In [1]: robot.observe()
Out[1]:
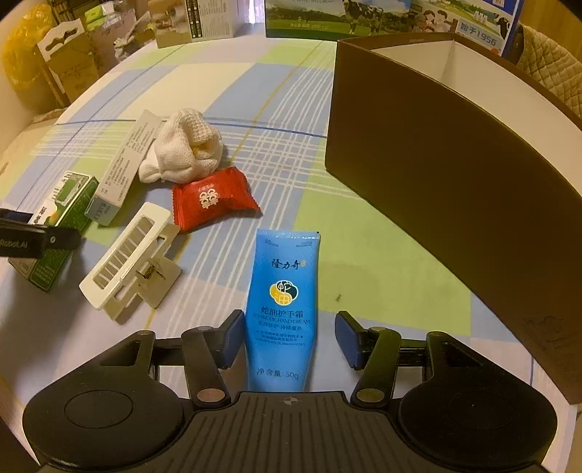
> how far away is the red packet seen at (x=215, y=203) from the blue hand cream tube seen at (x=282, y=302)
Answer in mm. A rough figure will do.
96 millimeters.
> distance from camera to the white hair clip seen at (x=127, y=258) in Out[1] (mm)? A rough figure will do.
164 millimeters.
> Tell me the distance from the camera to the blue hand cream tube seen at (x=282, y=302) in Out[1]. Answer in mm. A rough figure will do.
138 millimeters.
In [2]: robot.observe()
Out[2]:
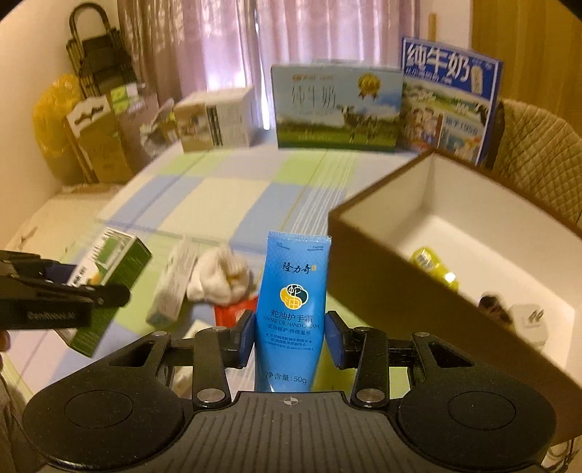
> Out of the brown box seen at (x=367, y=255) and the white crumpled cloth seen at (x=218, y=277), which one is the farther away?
The white crumpled cloth.
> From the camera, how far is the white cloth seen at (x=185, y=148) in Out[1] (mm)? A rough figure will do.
183 millimeters.
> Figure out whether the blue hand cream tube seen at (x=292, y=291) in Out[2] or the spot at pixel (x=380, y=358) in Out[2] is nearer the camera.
The spot at pixel (x=380, y=358) in Out[2].
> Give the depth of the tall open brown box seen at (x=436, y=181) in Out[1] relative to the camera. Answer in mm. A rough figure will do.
148 millimeters.
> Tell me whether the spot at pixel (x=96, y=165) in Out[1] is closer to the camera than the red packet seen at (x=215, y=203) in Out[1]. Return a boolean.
False
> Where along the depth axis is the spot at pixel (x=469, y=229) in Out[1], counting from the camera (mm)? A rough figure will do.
147 millimeters.
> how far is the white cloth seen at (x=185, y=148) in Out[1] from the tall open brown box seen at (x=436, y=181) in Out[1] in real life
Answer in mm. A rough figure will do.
175 millimeters.
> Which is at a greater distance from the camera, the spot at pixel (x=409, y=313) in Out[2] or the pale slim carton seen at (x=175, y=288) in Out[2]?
The pale slim carton seen at (x=175, y=288) in Out[2].
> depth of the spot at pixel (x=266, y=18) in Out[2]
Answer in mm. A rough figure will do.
1059 millimeters.
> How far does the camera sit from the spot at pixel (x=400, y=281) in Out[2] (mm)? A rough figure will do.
210 millimeters.
